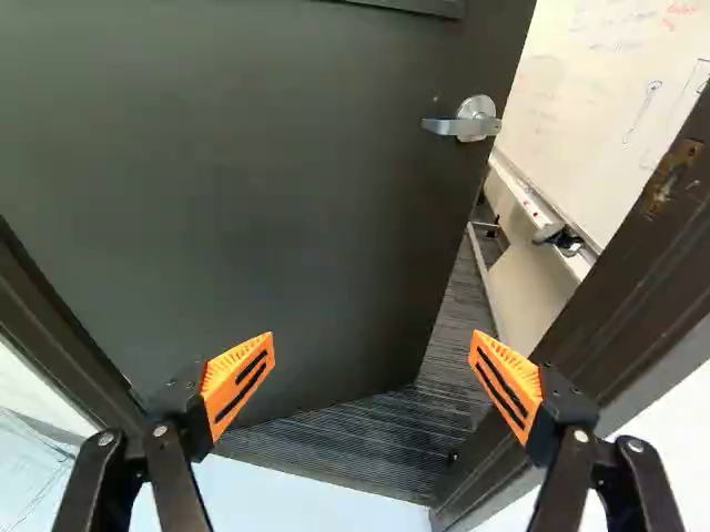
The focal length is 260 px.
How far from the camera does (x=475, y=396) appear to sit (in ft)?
3.67

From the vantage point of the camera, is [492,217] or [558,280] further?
[492,217]

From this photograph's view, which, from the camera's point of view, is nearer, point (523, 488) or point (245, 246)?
point (523, 488)

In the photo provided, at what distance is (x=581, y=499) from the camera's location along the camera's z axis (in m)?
0.08

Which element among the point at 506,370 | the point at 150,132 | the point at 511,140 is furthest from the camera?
the point at 511,140

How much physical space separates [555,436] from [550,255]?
1.29 m

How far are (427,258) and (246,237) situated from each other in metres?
0.45

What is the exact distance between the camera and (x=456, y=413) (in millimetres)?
1057

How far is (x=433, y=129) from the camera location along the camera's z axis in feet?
1.62

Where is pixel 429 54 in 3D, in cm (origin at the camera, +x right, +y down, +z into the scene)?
(11.1, -38.1, 44.6)

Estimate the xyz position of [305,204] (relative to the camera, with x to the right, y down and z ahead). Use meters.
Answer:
(-0.120, -0.148, 0.537)

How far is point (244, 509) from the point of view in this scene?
749mm

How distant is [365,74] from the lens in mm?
437

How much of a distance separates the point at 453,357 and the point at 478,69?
111.0 centimetres

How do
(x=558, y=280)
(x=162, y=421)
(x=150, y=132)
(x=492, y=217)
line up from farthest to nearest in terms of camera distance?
(x=492, y=217), (x=558, y=280), (x=150, y=132), (x=162, y=421)

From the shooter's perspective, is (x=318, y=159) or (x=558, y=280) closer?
(x=318, y=159)

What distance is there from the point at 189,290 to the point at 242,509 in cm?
66.2

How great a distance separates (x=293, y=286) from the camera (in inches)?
25.49

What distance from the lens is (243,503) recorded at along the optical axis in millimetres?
759

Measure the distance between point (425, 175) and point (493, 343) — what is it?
0.49 m

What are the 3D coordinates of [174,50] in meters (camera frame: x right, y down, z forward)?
(-0.262, -0.314, 0.355)

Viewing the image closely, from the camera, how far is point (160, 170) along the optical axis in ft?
1.42

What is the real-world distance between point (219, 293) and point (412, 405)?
85.0cm
